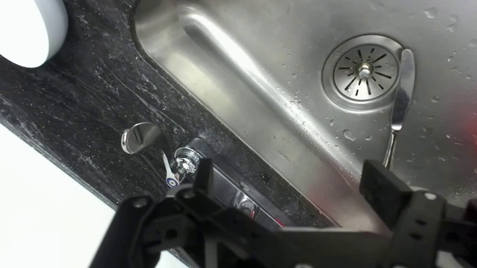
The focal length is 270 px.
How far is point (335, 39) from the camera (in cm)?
37.4
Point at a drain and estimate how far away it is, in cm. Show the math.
Location: (362, 65)
Edges: (354, 109), (366, 35)
Apparent span = √((366 - 354)² + (109 - 35)²) = 75 px
Physical span ≈ 10.7 cm
Depth = focal length · physical span / apparent span = 270 · 10.7 / 75 = 38.5 cm
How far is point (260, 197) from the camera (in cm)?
38.2
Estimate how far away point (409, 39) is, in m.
0.343
